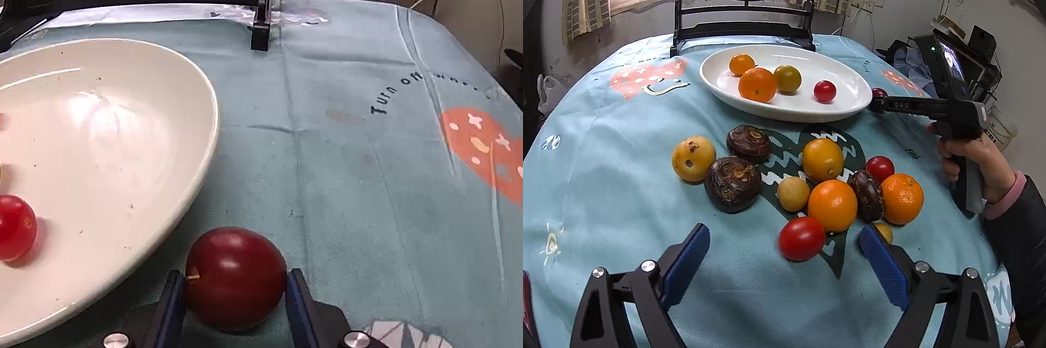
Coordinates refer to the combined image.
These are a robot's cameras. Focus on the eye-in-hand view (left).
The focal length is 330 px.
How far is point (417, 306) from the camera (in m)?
0.12
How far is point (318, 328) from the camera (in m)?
0.09
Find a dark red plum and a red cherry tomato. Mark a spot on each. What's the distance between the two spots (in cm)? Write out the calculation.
Dark red plum: pixel (236, 277), depth ≈ 10.9 cm
Red cherry tomato: pixel (6, 227), depth ≈ 11.5 cm
Difference across the image ≈ 10.0 cm
Depth difference = 11.5 - 10.9 = 0.6 cm
Total distance = √(difference across the image² + depth difference²) = √(10.0² + 0.6²) = 10.0 cm
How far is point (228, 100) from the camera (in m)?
0.23
